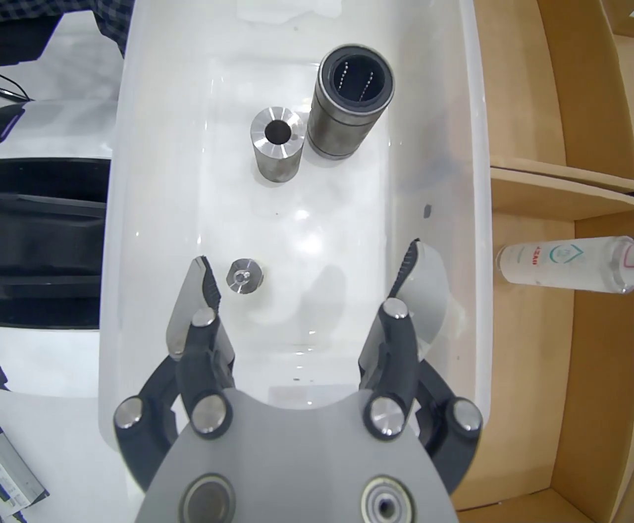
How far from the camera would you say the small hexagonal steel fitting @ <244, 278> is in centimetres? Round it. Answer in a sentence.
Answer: The small hexagonal steel fitting @ <244, 278> lies at roughly 16 centimeters from the camera.
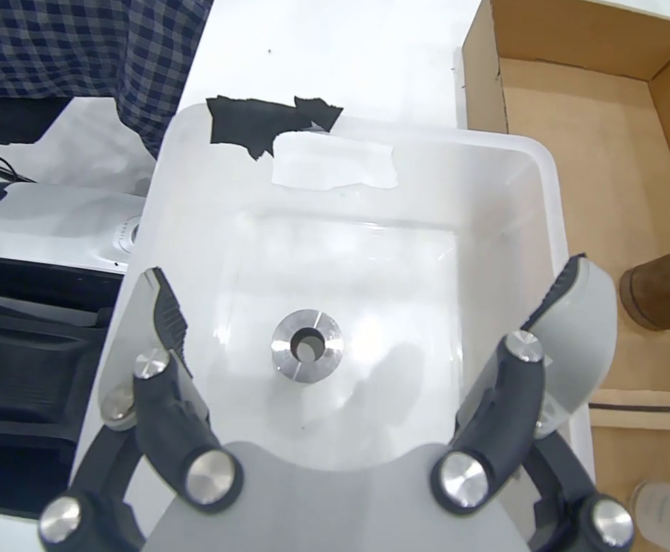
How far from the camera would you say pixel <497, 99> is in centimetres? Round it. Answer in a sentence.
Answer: Pixel <497, 99> lies at roughly 22 centimeters from the camera.
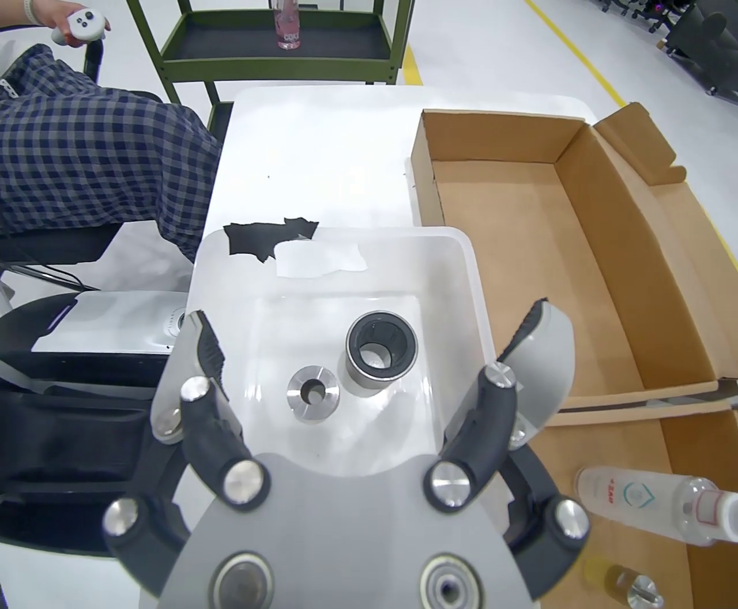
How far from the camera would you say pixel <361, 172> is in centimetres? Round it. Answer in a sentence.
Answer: Pixel <361, 172> lies at roughly 36 centimeters from the camera.
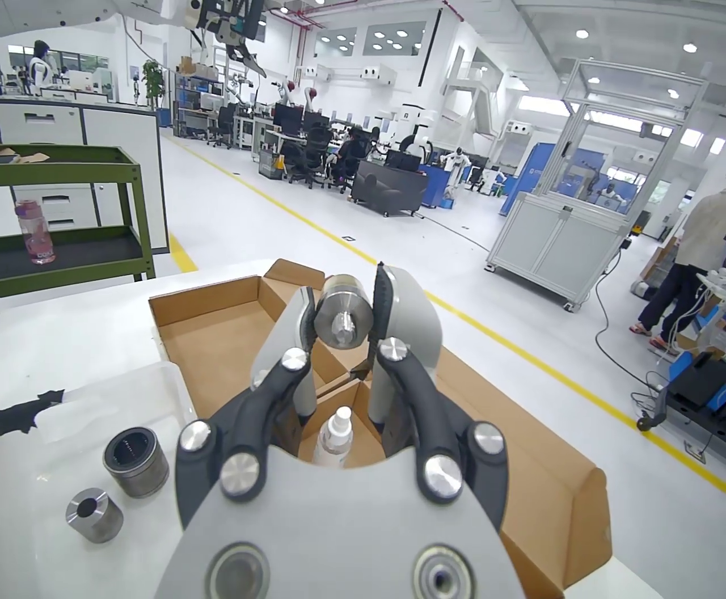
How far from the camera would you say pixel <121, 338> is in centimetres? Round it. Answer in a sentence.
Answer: Pixel <121, 338> lies at roughly 48 centimeters from the camera.
